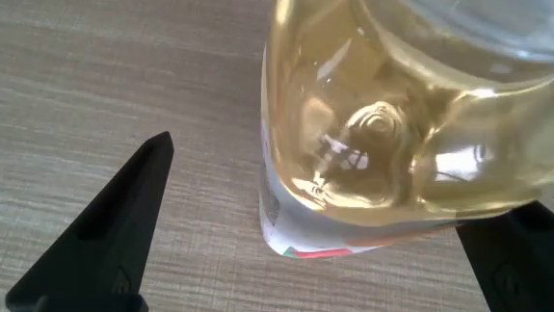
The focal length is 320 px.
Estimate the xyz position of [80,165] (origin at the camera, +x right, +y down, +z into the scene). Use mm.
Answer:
(-112, 5, 177)

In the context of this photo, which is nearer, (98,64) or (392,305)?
(392,305)

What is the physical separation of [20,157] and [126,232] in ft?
0.47

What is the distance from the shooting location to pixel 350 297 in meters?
0.16

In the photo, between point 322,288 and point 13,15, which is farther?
point 13,15

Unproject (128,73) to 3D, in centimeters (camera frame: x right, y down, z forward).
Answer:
(-9.9, -5.5, 20.7)

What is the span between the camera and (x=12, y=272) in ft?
0.49

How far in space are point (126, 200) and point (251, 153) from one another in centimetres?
11.0

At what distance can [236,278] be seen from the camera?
160 mm

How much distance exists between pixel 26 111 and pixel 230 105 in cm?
12.4

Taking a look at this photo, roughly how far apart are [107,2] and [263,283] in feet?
0.75

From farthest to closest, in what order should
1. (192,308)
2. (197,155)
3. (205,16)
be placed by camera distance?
(205,16), (197,155), (192,308)

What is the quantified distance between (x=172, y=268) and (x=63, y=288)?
0.329ft

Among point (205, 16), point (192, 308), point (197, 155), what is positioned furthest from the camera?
point (205, 16)

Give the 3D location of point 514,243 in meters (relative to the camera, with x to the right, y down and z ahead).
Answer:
(0.057, 0.021, 0.076)

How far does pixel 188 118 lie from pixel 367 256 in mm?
133

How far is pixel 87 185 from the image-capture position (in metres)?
0.17

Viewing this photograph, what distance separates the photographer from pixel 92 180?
0.569ft

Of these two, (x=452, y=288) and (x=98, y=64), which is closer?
(x=452, y=288)

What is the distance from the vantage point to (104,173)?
176 mm

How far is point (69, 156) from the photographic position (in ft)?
0.58

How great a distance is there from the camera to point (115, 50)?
214 mm

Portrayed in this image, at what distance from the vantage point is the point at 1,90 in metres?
0.19
